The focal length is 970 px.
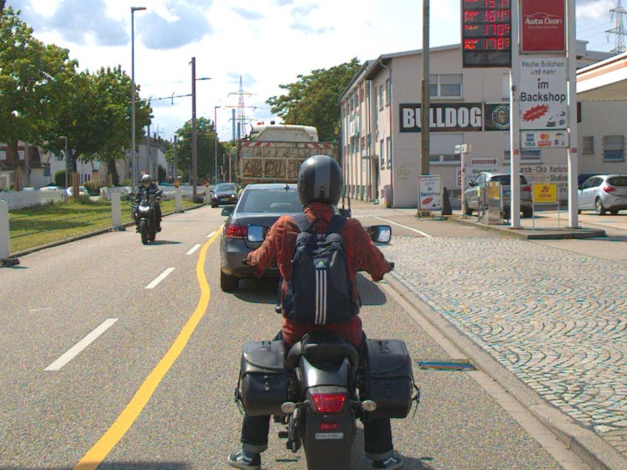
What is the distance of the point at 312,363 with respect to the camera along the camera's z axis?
470 centimetres

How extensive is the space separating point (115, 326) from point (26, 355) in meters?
1.69

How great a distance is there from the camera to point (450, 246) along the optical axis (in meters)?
21.6

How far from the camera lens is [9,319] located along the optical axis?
11.1m

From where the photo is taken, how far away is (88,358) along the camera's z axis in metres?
8.55

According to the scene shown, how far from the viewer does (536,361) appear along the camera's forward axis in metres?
8.25

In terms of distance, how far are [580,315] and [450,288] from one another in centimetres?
334

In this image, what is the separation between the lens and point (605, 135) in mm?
60145

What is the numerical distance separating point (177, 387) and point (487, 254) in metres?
12.0

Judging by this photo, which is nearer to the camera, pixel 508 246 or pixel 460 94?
pixel 508 246

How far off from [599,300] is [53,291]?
24.6 ft

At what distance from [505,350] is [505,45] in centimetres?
1781

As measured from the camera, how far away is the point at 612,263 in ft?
53.5

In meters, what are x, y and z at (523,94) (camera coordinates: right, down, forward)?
(5.60, -3.57, 25.61)

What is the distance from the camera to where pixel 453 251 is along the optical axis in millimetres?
19958

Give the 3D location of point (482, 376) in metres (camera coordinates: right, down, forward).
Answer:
(1.37, 1.09, 7.90)

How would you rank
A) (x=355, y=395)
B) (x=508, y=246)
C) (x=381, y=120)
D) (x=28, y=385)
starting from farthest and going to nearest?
(x=381, y=120)
(x=508, y=246)
(x=28, y=385)
(x=355, y=395)

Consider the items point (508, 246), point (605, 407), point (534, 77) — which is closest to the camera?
point (605, 407)

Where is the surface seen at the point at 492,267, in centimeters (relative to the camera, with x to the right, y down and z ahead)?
(304, 52, 1641)

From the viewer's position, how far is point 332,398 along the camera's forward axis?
4266 mm

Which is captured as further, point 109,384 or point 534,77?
point 534,77

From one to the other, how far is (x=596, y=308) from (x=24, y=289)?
8.20 metres

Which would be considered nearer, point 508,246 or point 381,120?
point 508,246
